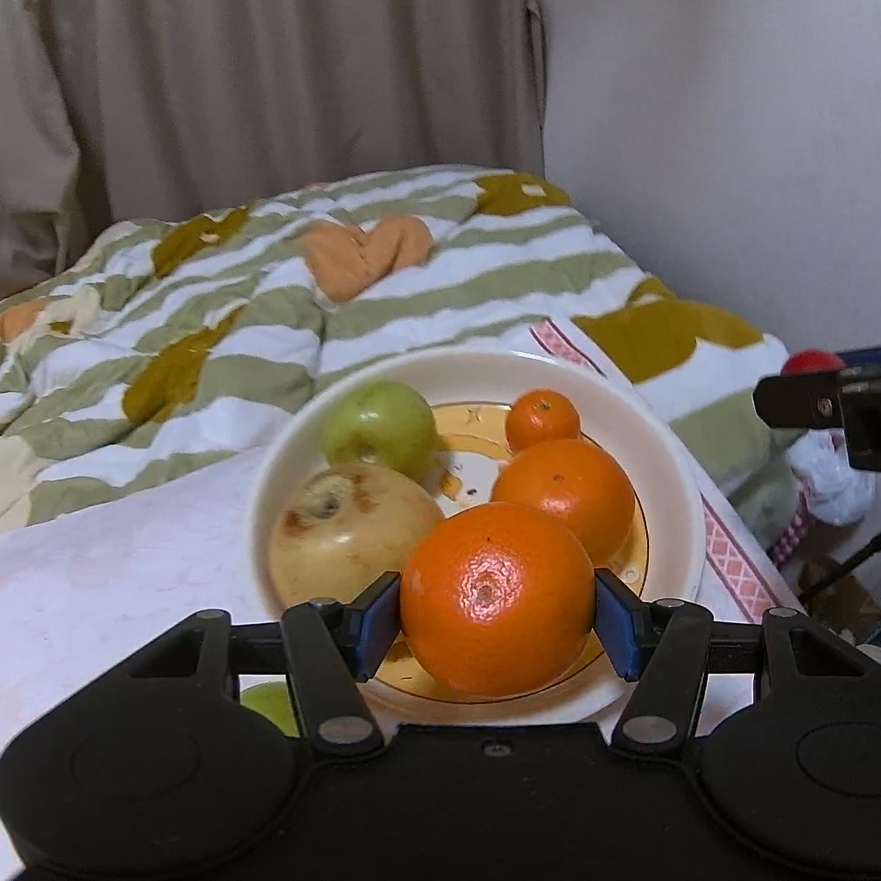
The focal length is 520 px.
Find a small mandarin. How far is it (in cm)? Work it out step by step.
Position in the image: (543, 418)
Edge pixels: (505, 425), (575, 409)
Span in pixels = sqrt((575 - 505)^2 + (425 - 409)^2) = 72 px
Physical span: about 3.5 cm
Depth = focal length * physical span / span in pixels = 520 * 3.5 / 72 = 25.3 cm
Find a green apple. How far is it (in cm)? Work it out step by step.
Position in the image: (378, 418)
Edge pixels: (323, 416), (440, 438)
Span in pixels = sqrt((440 - 323)^2 + (438 - 416)^2) = 119 px
Physical span: about 5.5 cm
Depth = focal length * physical span / span in pixels = 520 * 5.5 / 119 = 24.0 cm
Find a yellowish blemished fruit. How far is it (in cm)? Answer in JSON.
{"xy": [347, 527], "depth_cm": 16.8}
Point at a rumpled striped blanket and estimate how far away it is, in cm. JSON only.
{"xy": [221, 315], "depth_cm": 66.3}
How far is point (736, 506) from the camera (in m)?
0.528
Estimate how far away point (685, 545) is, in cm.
20.6
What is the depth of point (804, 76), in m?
0.451
